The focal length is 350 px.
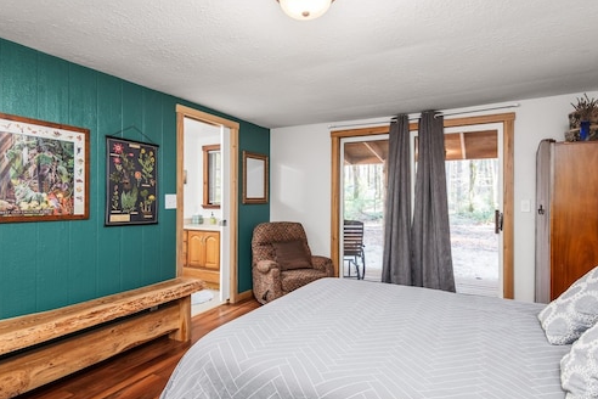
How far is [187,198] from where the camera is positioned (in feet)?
20.1

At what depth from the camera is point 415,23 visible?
7.08 feet

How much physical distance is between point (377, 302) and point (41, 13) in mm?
2689

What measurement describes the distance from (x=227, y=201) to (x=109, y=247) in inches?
68.8

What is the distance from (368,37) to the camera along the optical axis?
7.61 feet

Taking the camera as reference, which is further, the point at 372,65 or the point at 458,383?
the point at 372,65

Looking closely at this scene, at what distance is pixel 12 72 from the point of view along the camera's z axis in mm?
2370

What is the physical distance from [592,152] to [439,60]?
135 centimetres

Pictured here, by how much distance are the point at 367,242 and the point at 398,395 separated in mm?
3617

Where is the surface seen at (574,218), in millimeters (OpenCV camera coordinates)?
(2116, 145, 2795)

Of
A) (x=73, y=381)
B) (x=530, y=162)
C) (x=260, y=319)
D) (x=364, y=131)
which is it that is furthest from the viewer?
(x=364, y=131)

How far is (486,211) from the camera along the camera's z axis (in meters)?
4.13

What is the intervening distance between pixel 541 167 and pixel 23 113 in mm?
4430

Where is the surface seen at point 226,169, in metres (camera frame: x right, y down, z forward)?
(-0.93, -0.38, 4.51)

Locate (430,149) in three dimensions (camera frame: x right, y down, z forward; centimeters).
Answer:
(155, -60, 423)

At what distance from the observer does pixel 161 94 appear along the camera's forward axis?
348cm

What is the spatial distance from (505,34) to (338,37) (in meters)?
1.07

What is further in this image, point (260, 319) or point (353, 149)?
point (353, 149)

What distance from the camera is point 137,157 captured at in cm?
323

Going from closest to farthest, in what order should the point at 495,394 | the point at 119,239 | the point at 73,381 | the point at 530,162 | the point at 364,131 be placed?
the point at 495,394 → the point at 73,381 → the point at 119,239 → the point at 530,162 → the point at 364,131

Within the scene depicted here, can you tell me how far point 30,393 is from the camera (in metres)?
2.38

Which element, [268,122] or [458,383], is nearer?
[458,383]

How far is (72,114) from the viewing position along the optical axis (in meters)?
2.73
